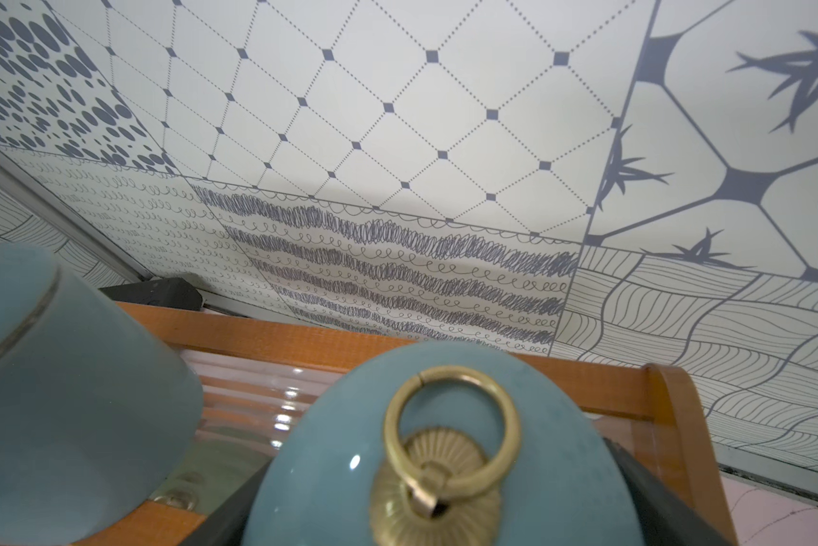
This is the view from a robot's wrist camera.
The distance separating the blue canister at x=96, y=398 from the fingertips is 12.7 cm.
